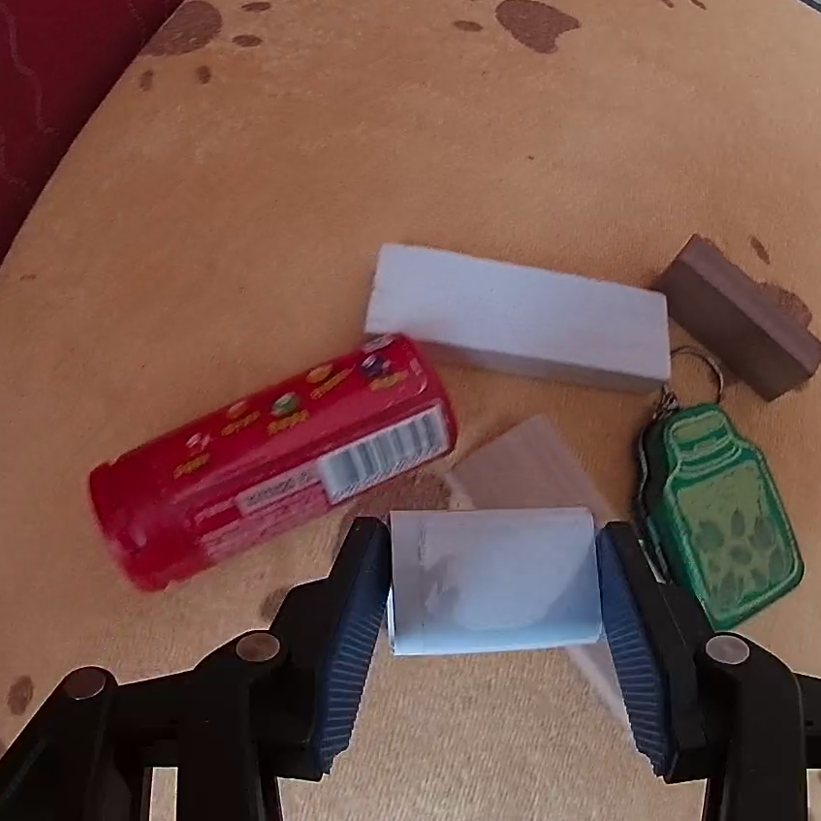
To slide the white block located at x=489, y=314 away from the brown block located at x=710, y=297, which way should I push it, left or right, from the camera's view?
left
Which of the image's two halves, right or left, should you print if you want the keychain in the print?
right
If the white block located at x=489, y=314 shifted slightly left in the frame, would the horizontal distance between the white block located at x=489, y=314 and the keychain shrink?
no
